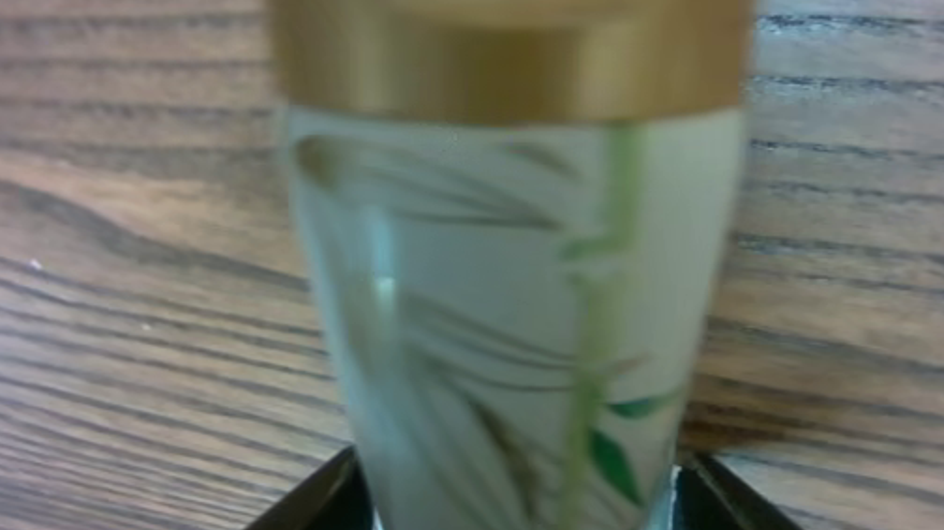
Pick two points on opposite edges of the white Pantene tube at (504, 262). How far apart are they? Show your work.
Physical size: about 6.4 cm
Opposite edges: (311, 262), (716, 262)
Size in the image = 716 - 311 = 405 px
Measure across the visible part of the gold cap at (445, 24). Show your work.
Physical size: about 7.1 cm
Opposite edges: (270, 24), (752, 24)
Size in the image = 752 - 270 = 482 px
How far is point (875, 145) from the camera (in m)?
0.086
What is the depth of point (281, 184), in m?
0.102
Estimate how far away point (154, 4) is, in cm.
9.7
